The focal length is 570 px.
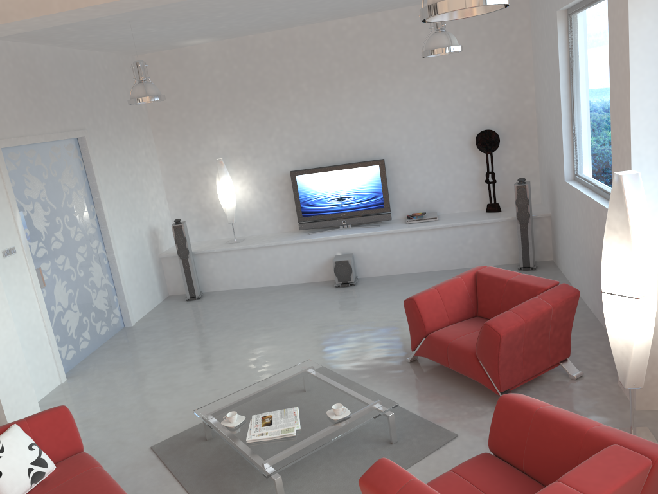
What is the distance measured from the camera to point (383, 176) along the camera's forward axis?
7966 mm

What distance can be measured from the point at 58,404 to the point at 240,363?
1.78 metres

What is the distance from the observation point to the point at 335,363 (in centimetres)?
551

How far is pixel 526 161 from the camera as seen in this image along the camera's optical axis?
7.85 m

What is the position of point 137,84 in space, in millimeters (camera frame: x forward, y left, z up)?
(5777, 1938, 1645)

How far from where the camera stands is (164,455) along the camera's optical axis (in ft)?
14.4

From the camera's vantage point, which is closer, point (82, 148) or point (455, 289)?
point (455, 289)

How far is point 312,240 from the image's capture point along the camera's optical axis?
7.95m

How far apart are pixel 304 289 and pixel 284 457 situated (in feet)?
14.2

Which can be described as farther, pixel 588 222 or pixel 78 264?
pixel 78 264

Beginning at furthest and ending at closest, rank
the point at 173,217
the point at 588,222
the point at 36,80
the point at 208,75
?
the point at 173,217 → the point at 208,75 → the point at 36,80 → the point at 588,222

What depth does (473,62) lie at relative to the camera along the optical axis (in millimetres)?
7622

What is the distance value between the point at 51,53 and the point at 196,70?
2214mm

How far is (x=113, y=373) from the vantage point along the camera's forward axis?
239 inches

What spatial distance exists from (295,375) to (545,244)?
4316 millimetres

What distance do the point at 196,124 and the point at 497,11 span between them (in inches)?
175

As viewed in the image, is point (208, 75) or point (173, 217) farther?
point (173, 217)

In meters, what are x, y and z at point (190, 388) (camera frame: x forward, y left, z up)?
(5.46, 1.33, -1.35)

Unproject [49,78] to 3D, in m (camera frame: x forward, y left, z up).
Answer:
(6.35, 3.11, 1.88)

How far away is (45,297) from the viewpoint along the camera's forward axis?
606 centimetres

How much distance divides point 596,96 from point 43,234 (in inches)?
227

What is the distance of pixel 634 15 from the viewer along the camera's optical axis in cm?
342

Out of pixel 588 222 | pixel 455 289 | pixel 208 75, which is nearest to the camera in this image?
pixel 455 289
